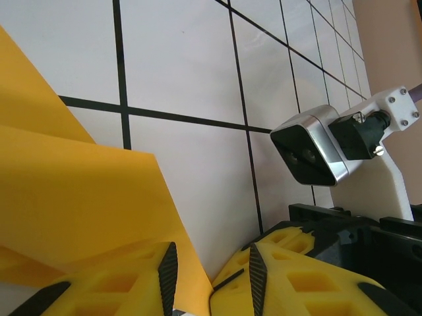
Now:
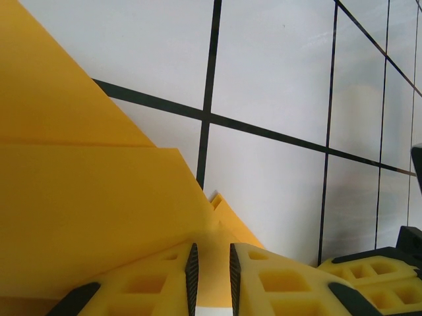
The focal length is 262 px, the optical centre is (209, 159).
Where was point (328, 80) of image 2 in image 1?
[235, 71]
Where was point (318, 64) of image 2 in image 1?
[222, 59]
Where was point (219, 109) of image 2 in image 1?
[134, 103]
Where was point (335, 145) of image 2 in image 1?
[254, 123]
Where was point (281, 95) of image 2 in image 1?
[191, 87]
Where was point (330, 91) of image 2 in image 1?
[239, 79]
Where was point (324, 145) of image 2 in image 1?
[243, 124]
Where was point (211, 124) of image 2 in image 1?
[130, 115]
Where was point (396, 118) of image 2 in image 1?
[311, 97]
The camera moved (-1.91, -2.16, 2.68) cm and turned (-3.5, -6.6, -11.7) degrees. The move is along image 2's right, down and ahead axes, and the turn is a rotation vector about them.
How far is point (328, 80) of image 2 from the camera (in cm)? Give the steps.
Same point in image 1: (235, 71)
Lens distortion: small
Without the rotation = (235, 71) rotated by (3.5, 6.6, 11.7) degrees = (287, 61)
Parallax in x = 287 - 328 = -41 px
Pixels from centre = 287 - 209 = 78 px
Depth = (focal length · move right - pixels from centre · move ahead) / parallax = (262 · (-1.91) - 78 · 2.68) / (-41) = (-500.42 - 209.04) / (-41) = -709.46 / (-41) = 17.3 cm
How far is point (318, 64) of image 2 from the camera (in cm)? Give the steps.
Same point in image 1: (222, 59)
Lens distortion: small
Without the rotation = (222, 59) rotated by (3.5, 6.6, 11.7) degrees = (276, 46)
Parallax in x = 276 - 318 = -42 px
Pixels from centre = 276 - 209 = 67 px
Depth = (focal length · move right - pixels from centre · move ahead) / parallax = (262 · (-1.91) - 67 · 2.68) / (-42) = (-500.42 - 179.56) / (-42) = -679.98 / (-42) = 16.2 cm
